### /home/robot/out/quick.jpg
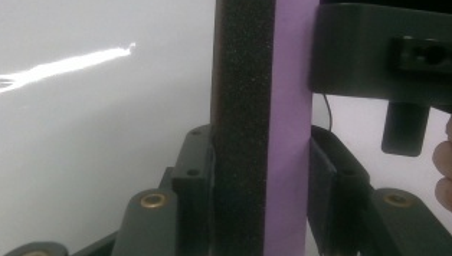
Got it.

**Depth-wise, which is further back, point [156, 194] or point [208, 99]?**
Point [208, 99].

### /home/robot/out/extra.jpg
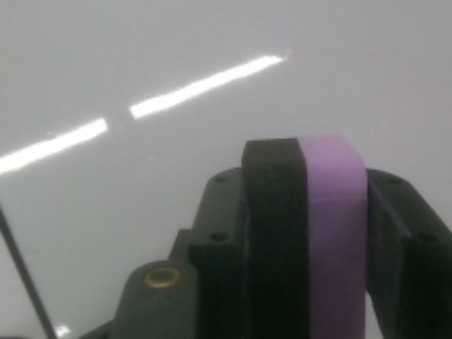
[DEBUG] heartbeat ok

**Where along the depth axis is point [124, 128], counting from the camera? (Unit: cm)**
Roughly 20.6cm.

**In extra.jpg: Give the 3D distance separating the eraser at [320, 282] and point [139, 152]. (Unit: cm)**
About 13.4cm, straight-line.

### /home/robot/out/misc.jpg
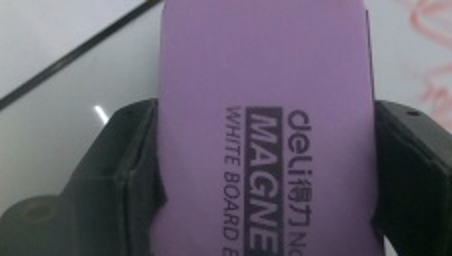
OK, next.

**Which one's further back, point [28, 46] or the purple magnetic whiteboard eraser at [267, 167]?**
Point [28, 46], I'd say.

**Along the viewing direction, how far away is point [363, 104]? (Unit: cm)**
The depth is 8.8cm.

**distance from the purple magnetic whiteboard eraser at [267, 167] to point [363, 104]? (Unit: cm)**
Roughly 2.3cm.

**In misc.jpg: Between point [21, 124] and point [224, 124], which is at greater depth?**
It's point [21, 124].

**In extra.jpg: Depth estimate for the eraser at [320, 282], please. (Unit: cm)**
It's roughly 9.0cm from the lens.

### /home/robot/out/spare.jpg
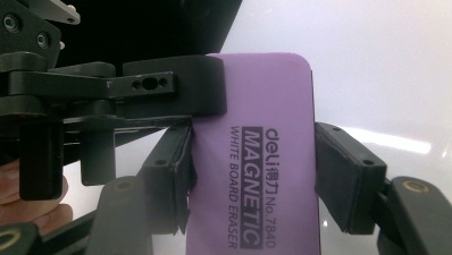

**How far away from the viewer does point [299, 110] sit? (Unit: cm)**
Estimated at 8.8cm.

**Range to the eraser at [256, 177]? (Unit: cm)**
The camera is 8.6cm from the eraser at [256, 177].

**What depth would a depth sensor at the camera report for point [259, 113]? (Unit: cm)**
Close to 8.8cm.

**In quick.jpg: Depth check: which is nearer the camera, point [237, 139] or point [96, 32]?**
Point [237, 139].

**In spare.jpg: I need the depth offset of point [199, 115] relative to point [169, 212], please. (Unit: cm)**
Estimated 2.9cm.

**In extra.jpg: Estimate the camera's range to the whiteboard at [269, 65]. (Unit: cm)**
22.8cm from the camera.

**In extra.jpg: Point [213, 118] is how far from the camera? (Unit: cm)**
Somewhere near 21.6cm.

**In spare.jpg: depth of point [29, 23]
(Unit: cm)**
Roughly 14.7cm.

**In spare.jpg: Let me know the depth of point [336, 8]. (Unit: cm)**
About 22.4cm.

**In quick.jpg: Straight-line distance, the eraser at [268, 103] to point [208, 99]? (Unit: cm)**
Estimated: 15.0cm.

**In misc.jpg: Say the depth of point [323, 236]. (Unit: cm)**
8.6cm.

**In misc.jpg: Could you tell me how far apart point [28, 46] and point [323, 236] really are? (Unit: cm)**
About 24.7cm apart.

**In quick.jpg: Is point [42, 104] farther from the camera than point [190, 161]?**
yes

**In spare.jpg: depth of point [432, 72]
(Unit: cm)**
Depth: 15.8cm.

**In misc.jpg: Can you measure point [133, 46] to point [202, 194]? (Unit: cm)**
It's about 6.5cm.

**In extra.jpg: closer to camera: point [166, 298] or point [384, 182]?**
Point [166, 298] sits closer.

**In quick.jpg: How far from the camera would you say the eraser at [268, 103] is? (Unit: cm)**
Around 8.1cm.

